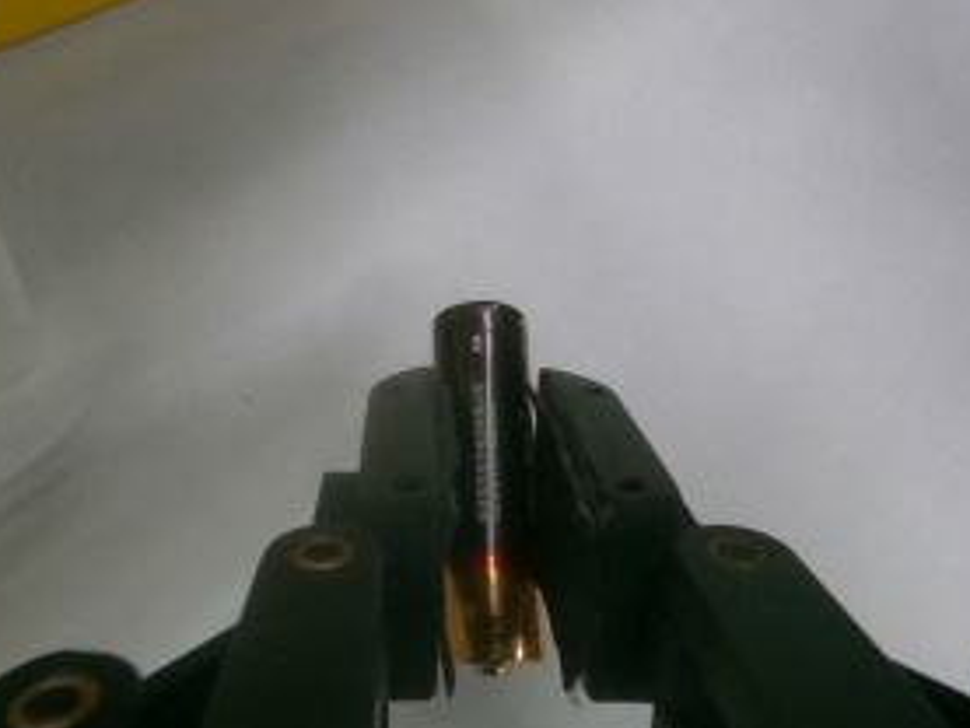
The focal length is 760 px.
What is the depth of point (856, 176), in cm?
20.1
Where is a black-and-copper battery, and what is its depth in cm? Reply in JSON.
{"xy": [492, 603], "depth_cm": 9.2}
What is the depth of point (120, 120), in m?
0.15
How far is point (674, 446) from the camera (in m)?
0.15
